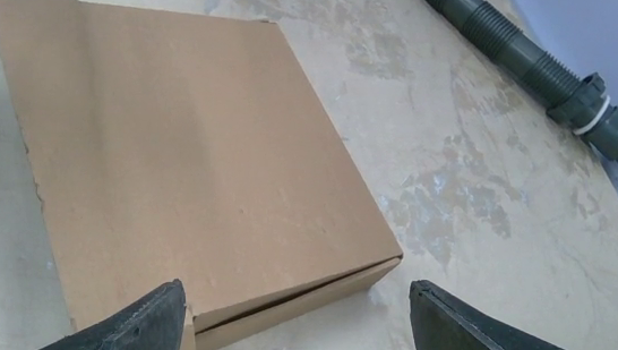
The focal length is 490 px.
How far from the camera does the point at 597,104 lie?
571 millimetres

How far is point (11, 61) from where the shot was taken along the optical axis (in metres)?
0.314

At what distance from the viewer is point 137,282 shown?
0.898 ft

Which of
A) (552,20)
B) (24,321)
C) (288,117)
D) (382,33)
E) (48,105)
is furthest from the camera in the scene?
(552,20)

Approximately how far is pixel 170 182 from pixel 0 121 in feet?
0.648

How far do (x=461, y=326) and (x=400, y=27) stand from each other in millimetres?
569

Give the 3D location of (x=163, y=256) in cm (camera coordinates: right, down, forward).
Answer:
(-8.7, 4.9, 29.2)

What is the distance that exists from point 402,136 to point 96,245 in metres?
0.348

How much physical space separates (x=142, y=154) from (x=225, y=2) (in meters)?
0.297

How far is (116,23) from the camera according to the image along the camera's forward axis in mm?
376

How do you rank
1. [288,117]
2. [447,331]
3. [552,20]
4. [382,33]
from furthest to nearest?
[552,20] → [382,33] → [288,117] → [447,331]

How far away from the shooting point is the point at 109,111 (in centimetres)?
33.1

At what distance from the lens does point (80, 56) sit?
1.127 ft

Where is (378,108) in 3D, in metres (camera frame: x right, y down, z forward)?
(0.076, -0.073, 0.543)

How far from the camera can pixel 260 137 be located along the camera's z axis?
39.5cm

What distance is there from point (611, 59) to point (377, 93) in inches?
12.48

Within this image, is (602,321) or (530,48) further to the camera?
(530,48)

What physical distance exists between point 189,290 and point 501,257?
328mm

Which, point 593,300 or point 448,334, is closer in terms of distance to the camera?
point 448,334

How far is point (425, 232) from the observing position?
18.70 inches

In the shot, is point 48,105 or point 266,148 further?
point 266,148

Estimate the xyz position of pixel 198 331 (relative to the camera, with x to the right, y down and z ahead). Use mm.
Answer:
(-69, 98, 303)

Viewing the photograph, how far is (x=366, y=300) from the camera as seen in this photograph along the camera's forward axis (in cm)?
42.2
